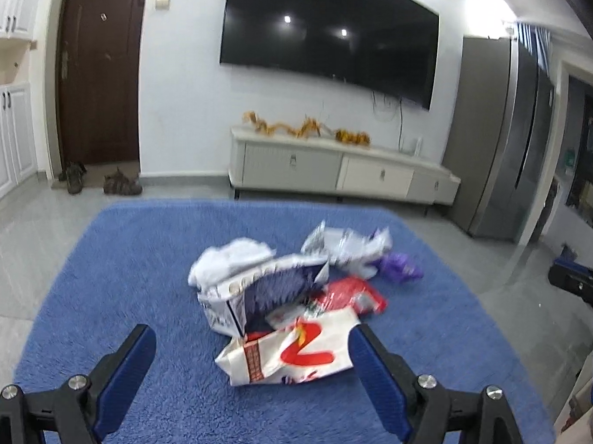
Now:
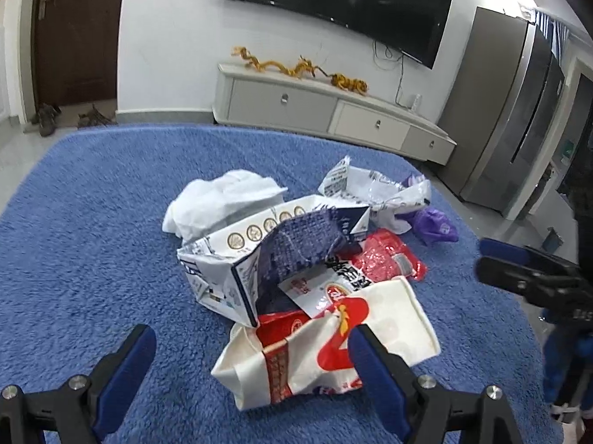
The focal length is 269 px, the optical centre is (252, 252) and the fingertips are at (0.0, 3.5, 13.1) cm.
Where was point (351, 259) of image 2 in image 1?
[317, 299]
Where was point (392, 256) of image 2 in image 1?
[354, 295]
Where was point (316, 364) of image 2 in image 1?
[279, 359]
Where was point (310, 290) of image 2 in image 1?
[284, 320]
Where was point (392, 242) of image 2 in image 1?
[357, 284]
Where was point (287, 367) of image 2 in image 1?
[259, 358]
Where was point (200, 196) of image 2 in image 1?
[212, 260]
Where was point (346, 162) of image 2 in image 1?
[322, 227]
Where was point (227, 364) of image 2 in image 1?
[224, 355]
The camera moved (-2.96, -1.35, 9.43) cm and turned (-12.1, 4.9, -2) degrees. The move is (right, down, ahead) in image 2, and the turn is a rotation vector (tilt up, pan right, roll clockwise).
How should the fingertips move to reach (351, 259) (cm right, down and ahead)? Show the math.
Same point in image 1: (317, 299)
Lens distortion: small
Corrected for the turn = (317, 299) rotated by (12.1, -4.9, 2) degrees = (292, 243)
Shift in x = 292 - 351 = -59 px
Pixels from centre = 292 - 252 = 40 px
Depth = (focal length * move right - pixels from centre * move ahead) / shift = (269 * (-2.96) - 40 * 9.43) / (-59) = (-796.24 - 377.2) / (-59) = -1173.44 / (-59) = 19.9 cm
Right of the camera ≈ 7.6 cm
Down from the camera ≈ 0.5 cm
From the fingertips = (right, down, depth) - fingertips = (7.6, 0.5, 19.9) - (0.0, 3.5, 13.1) = (7.6, -3.0, 6.8) cm
Would closing now pinch that exact spot? no
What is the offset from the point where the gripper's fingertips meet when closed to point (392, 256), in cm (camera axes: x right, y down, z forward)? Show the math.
Same point in image 1: (354, 295)
Lens distortion: too large to triangulate
Depth by eye ≈ 20.6 cm
Right of the camera ≈ 11.9 cm
Down from the camera ≈ 0.3 cm
From the fingertips = (right, down, depth) - fingertips = (11.9, 0.3, 20.6) - (0.0, 3.5, 13.1) = (11.9, -3.2, 7.5) cm
Would closing now pinch that exact spot? no
